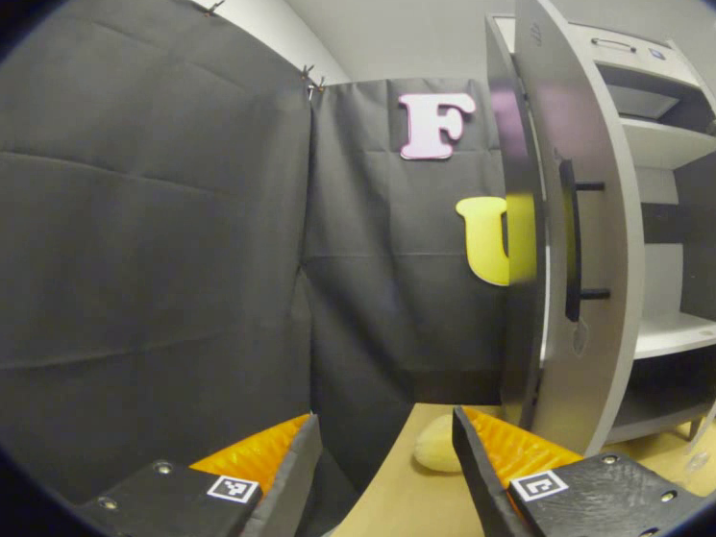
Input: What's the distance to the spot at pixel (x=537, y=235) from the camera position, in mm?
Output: ~406mm
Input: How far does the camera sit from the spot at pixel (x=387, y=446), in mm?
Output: ~973mm
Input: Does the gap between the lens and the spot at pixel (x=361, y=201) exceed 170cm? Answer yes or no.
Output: No
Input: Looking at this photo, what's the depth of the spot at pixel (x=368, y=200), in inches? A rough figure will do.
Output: ~39in
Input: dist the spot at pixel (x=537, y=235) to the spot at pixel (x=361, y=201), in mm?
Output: ~679mm
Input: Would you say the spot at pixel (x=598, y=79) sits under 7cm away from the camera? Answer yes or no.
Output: No
